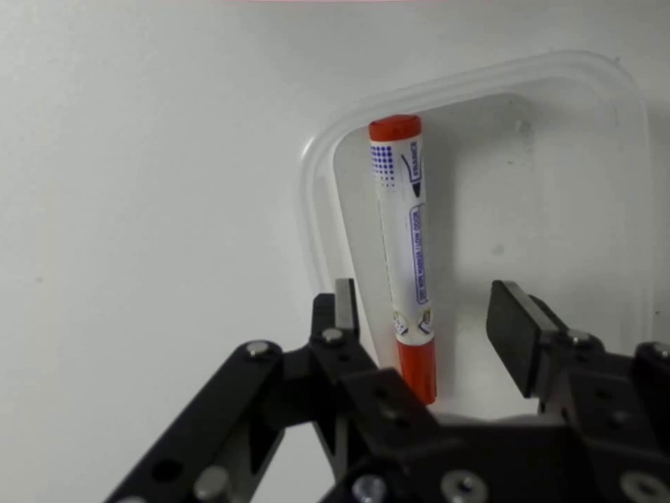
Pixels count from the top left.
The distance of the marker at (402, 230) from the point at (137, 340) is about 13.0 centimeters.
The distance from the camera to the point at (162, 308) is 22.7 centimeters.
Of the point at (514, 471) and the point at (330, 121), the more remote from the camera is the point at (330, 121).
Checking the point at (309, 117) against the point at (574, 399), the farther from the camera turns out to be the point at (309, 117).
Of the marker at (402, 230) and the point at (137, 340), the camera is farther from the point at (137, 340).
The point at (358, 276) lies at roughly 22.5 centimeters from the camera.
